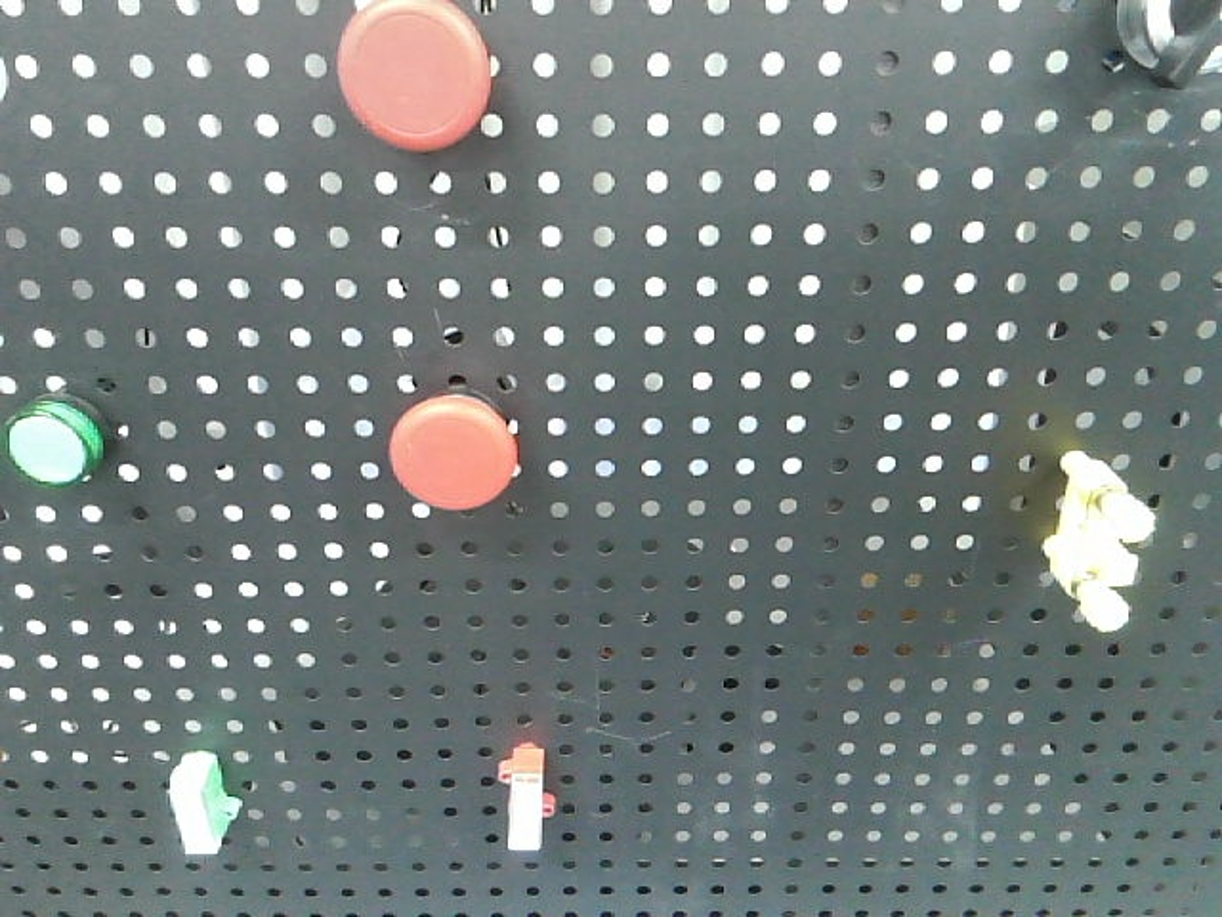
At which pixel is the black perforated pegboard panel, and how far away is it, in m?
(795, 325), 0.294 m
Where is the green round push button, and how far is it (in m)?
(48, 442), 0.295 m
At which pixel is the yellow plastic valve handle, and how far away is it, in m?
(1091, 556), 0.300 m
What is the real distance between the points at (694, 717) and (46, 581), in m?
0.24
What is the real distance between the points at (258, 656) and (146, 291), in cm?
13.9
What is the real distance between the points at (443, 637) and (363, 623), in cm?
2.9
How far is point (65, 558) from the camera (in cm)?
32.9
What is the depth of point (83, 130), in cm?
26.7
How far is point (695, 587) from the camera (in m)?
0.34
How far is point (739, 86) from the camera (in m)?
0.27
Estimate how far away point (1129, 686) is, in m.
0.36
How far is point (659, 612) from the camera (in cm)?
34.3
